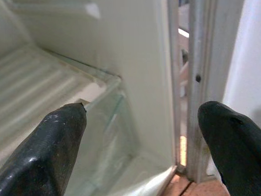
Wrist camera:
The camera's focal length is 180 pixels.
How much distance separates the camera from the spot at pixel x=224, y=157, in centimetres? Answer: ~7.8 cm.
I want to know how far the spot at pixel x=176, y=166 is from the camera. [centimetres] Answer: ~35.3 cm.
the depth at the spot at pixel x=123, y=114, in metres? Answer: ~0.306 m.
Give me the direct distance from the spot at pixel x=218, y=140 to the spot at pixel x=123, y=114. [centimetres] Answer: ~23.0 cm.
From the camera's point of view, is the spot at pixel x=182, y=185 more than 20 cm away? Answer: Yes.
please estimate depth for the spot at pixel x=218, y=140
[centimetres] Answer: ~8.2 cm.
